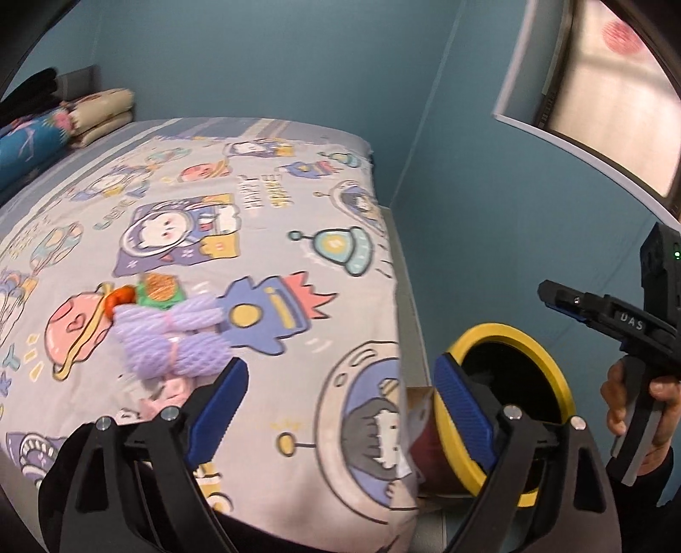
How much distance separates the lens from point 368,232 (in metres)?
0.578

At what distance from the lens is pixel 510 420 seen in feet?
0.206

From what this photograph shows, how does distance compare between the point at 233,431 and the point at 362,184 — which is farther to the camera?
the point at 362,184

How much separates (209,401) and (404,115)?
5.694 ft

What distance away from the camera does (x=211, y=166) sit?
2.181ft

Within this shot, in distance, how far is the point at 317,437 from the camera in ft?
0.807

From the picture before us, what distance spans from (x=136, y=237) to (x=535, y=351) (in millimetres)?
755

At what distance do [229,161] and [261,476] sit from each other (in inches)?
32.29

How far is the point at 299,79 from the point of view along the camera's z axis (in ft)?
3.896

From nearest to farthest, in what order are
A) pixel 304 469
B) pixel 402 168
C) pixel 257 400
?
pixel 304 469 → pixel 257 400 → pixel 402 168

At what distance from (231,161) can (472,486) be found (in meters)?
0.930

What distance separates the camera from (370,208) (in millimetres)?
687

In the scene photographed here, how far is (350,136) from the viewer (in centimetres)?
132.9

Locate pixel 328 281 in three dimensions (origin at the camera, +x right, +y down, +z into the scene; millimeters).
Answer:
(-20, -12, 423)

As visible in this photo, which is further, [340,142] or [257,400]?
[340,142]

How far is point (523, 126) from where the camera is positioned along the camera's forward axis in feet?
1.673

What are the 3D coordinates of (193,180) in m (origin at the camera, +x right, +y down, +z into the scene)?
(-0.400, -0.296, 0.586)
